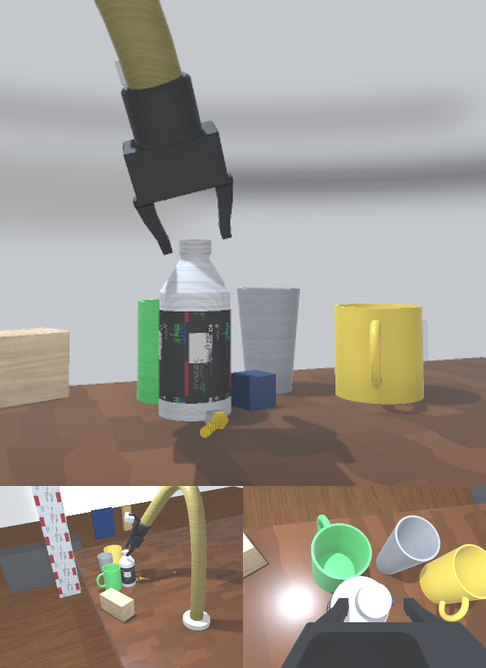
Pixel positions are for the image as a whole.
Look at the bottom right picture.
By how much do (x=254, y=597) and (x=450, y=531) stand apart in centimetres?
41.5

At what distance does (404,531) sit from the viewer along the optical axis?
27.3cm

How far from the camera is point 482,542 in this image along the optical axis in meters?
0.418

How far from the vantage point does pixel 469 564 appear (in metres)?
0.322

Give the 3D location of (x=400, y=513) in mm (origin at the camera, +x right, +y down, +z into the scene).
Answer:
(79, -140, 374)

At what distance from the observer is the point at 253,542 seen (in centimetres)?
28.2

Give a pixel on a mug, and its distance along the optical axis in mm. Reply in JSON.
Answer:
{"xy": [338, 553], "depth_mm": 310}

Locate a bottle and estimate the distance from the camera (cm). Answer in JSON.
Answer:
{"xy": [365, 600], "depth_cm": 14.5}

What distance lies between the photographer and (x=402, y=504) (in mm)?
1465

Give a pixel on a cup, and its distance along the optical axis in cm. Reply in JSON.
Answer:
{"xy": [411, 542], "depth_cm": 28.8}

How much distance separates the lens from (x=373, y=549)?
0.336 meters

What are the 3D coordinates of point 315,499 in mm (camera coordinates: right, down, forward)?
(-363, -582, 1262)

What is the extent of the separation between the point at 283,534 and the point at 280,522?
1.000m

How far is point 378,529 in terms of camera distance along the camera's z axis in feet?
1.147

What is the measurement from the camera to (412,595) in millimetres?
333
